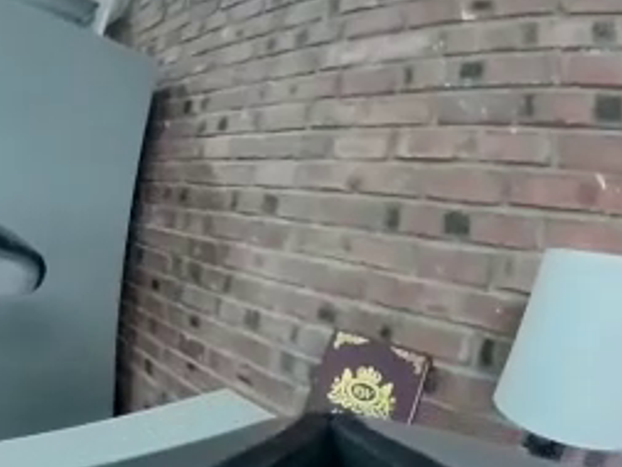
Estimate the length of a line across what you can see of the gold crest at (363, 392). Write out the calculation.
Actual span ≈ 8.9 cm
Edges: (330, 392), (392, 392)
Apparent span = 392 - 330 = 62 px
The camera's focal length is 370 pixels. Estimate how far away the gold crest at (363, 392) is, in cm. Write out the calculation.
Distance from the camera = focal length * actual span / apparent span = 370 * 8.9 / 62 = 53.1 cm
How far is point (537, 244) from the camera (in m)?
0.459
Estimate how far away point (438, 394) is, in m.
0.513
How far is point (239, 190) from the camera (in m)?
0.778
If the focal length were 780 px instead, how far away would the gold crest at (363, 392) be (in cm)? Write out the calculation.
Distance from the camera = focal length * actual span / apparent span = 780 * 8.9 / 62 = 112.0 cm
